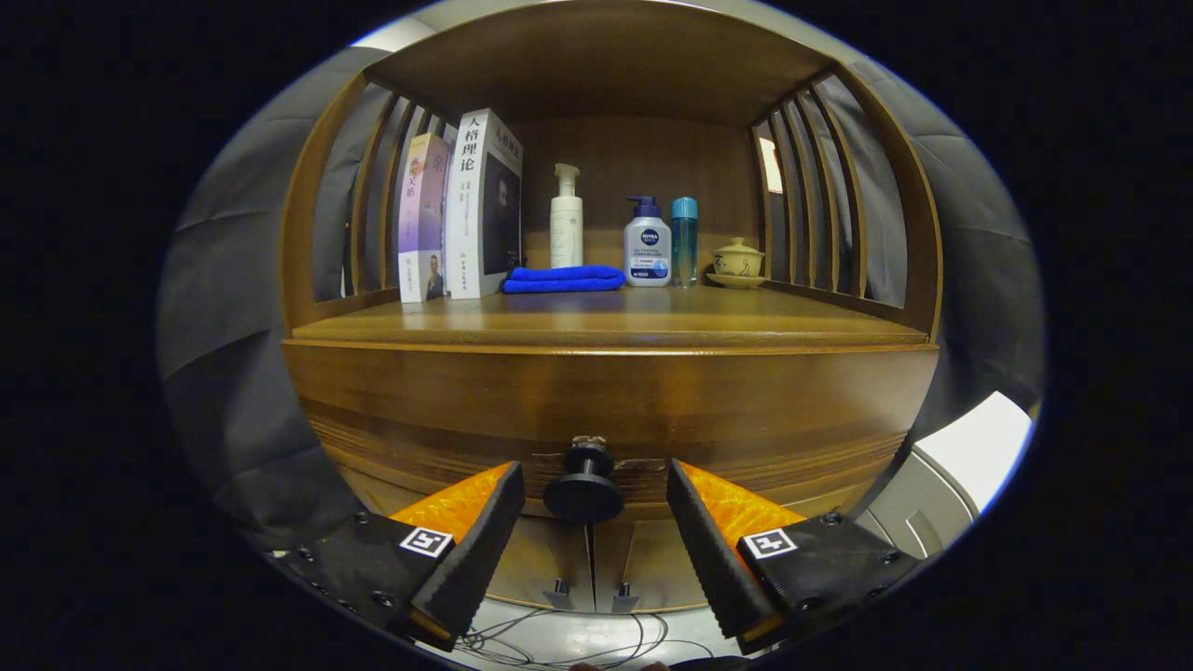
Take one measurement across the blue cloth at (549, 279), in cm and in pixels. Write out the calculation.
Real size ≈ 13.1 cm
Edges: (505, 281), (623, 277)
Size in pixels = sqrt((623 - 505)^2 + (281 - 277)^2) = 118 px
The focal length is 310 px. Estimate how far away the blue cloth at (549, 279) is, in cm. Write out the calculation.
Distance = focal length * real size / size in pixels = 310 * 13.1 / 118 = 34.4 cm
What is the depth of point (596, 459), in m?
0.138
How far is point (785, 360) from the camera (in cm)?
13.3
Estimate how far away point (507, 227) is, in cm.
35.8
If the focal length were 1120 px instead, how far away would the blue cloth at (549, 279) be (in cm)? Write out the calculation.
Distance = focal length * real size / size in pixels = 1120 * 13.1 / 118 = 124.3 cm
